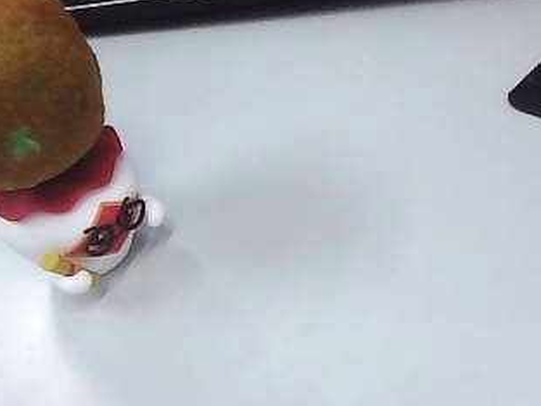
The camera sees the kiwi at pixel (4, 88) at a depth of 22.6 centimeters.
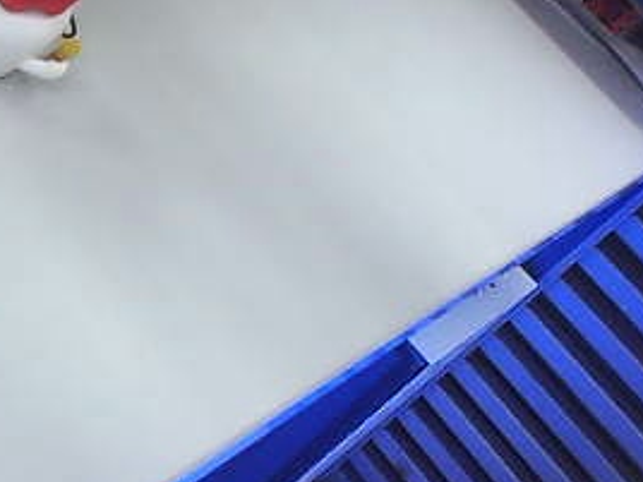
The camera sees the doll at pixel (3, 1) at a depth of 35.2 centimeters.
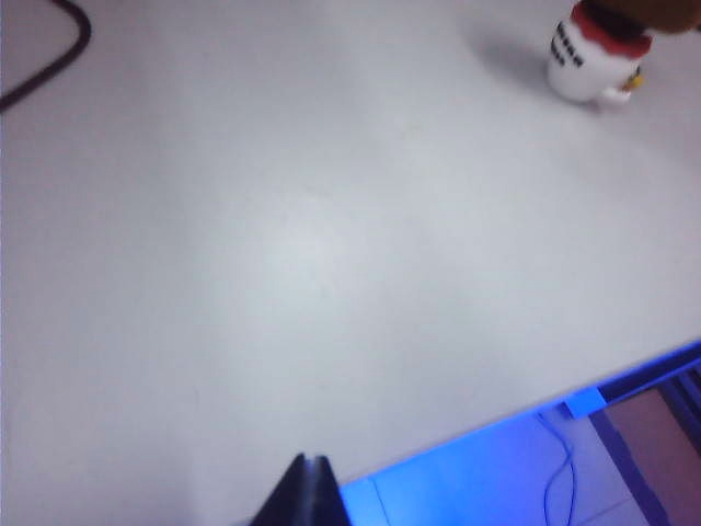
The camera sees the doll at pixel (587, 67) at a depth of 29.1 centimeters.
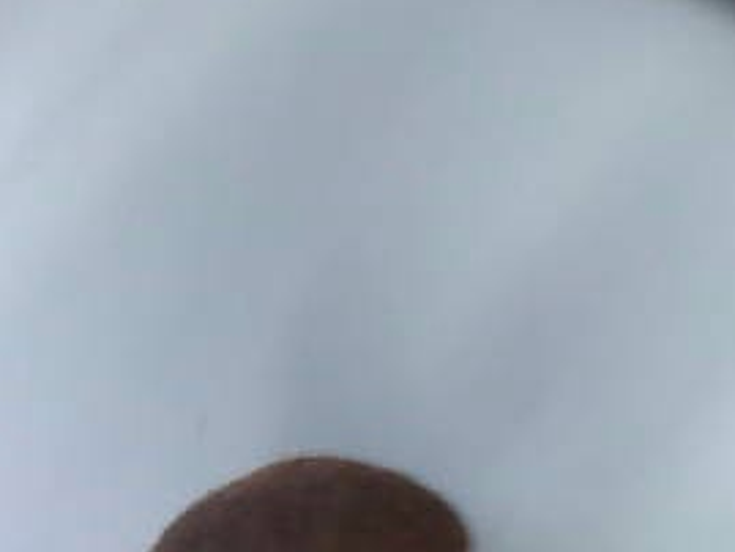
The camera sees the spot at pixel (39, 271) at a depth of 30.1 centimeters.
